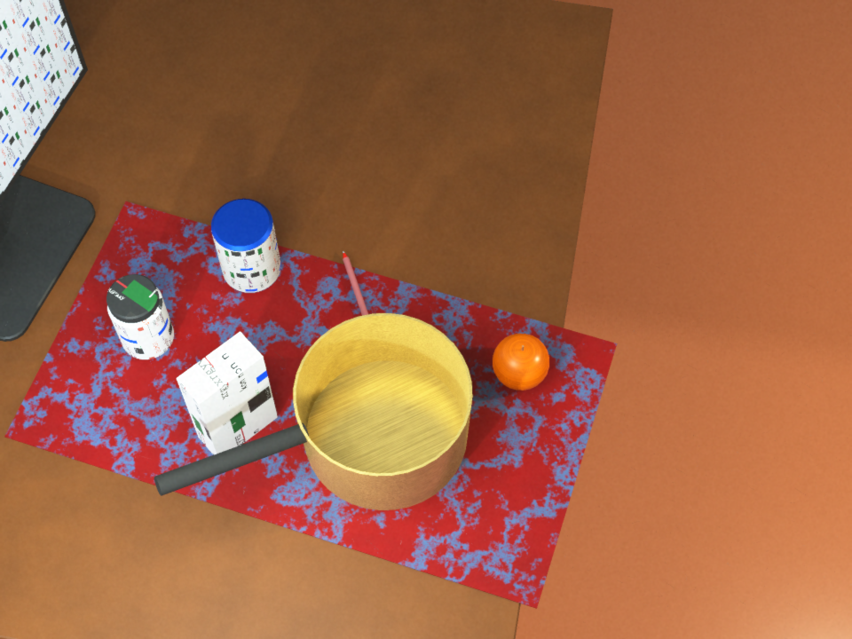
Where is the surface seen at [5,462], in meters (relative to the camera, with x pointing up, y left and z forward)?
(-0.169, 0.495, 1.644)

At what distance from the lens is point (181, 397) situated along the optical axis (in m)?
1.681

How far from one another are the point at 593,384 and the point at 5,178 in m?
0.760

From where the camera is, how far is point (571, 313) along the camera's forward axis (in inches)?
99.01

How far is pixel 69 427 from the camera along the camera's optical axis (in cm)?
166.3

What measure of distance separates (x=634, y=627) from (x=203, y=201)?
0.998 m

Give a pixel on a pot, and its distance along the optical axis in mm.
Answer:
(368,415), 1665 mm

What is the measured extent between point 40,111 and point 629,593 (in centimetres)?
120.0

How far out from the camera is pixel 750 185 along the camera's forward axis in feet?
8.667

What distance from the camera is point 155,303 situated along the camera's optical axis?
1622 millimetres

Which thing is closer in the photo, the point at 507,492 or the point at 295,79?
the point at 507,492

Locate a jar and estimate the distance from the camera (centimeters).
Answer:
(139,316), 161.2 centimeters

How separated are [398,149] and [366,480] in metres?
0.516

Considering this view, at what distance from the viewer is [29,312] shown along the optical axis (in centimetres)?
172.7

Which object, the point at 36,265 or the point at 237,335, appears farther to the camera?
the point at 36,265

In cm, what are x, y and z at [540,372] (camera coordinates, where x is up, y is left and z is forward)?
(-6.2, -13.5, 164.4)

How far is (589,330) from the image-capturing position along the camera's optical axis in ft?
8.198

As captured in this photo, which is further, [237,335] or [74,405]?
[74,405]

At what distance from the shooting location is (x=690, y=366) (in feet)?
8.087
